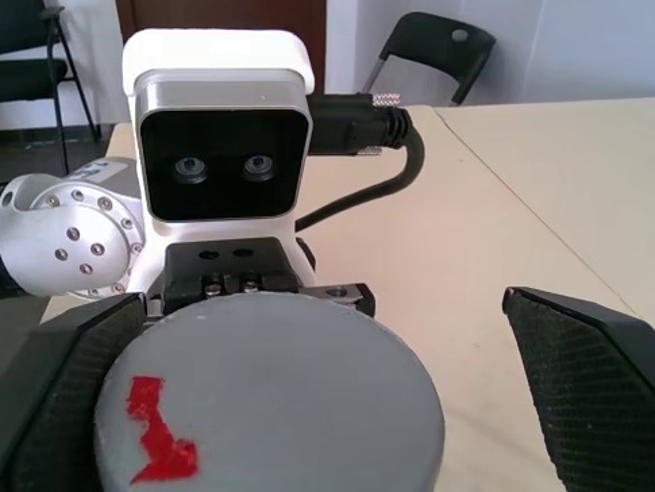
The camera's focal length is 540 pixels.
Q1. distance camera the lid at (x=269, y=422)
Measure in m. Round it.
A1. 0.07

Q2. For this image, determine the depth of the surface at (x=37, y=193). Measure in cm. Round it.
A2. 24

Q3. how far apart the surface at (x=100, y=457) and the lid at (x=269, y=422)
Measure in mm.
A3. 22

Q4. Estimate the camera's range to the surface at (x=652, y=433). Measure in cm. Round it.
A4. 6

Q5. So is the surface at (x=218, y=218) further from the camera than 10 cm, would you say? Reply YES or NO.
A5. YES

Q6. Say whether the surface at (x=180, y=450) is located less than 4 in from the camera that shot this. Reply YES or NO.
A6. YES

